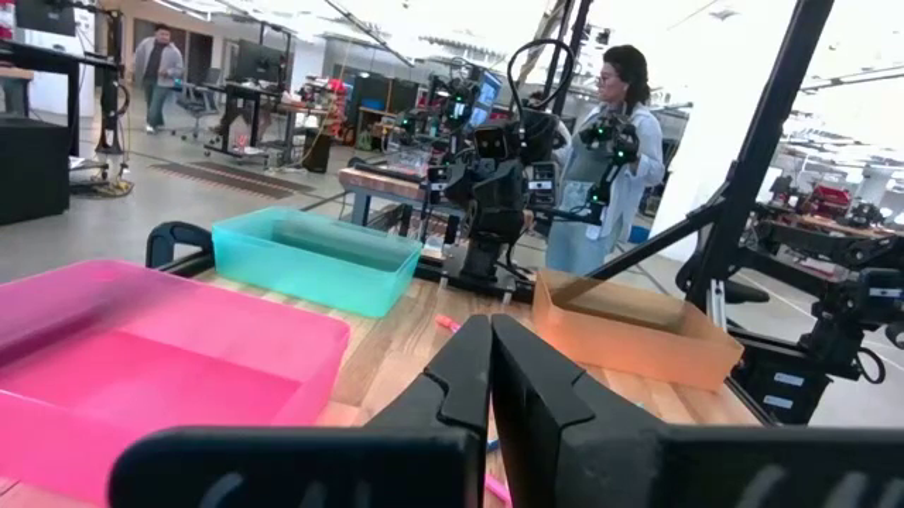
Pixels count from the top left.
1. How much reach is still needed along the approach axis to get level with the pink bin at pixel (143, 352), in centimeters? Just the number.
26.1
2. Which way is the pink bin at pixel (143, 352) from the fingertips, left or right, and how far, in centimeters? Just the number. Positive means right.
-29.5
